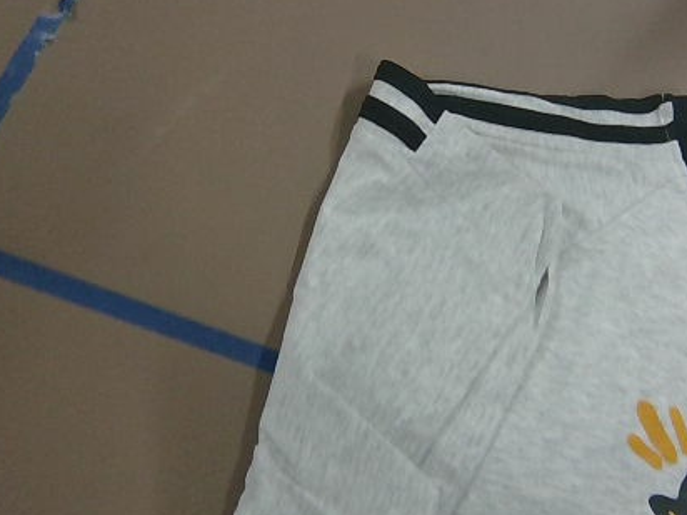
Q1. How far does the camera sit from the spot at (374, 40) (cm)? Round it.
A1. 41 centimetres

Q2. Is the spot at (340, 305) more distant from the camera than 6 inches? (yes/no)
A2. Yes

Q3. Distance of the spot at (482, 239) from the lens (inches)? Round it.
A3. 15 inches

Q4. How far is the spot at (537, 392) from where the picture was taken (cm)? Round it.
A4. 37 centimetres

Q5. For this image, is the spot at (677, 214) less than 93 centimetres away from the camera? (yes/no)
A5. Yes

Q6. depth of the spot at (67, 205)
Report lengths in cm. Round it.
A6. 34 centimetres

